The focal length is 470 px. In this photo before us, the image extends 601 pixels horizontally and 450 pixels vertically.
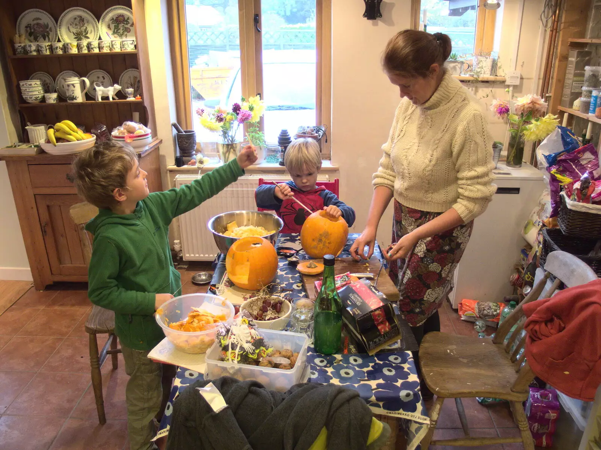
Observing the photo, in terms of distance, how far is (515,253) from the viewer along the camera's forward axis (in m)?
2.71

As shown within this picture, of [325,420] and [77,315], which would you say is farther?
[77,315]

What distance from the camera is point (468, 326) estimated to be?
272 centimetres

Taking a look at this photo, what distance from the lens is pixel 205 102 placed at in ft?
11.1

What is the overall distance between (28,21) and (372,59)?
2217mm

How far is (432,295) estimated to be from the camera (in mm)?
1773

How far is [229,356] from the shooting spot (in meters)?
1.03

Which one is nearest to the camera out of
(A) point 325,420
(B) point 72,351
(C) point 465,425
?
(A) point 325,420

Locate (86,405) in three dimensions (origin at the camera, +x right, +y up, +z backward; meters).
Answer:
(-1.00, -0.84, -2.17)

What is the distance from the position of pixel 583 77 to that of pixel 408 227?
1.56 metres

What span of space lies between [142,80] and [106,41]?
32 centimetres

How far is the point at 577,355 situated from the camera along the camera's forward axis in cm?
126

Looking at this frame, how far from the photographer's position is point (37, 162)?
9.42 ft

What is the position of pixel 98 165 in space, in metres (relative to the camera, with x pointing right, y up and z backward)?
(-0.61, 0.18, -1.40)

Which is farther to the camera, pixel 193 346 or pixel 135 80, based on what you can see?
pixel 135 80

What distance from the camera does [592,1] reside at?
2488 mm

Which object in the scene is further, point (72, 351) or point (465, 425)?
point (72, 351)

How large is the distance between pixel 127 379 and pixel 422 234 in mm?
1641

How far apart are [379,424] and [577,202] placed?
56.5 inches

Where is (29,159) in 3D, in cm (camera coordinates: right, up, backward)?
(-166, 40, -286)

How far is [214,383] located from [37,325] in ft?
7.71

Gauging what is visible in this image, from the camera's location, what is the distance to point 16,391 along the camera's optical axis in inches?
88.9

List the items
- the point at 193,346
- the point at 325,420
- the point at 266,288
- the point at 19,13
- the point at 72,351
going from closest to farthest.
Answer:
the point at 325,420, the point at 193,346, the point at 266,288, the point at 72,351, the point at 19,13
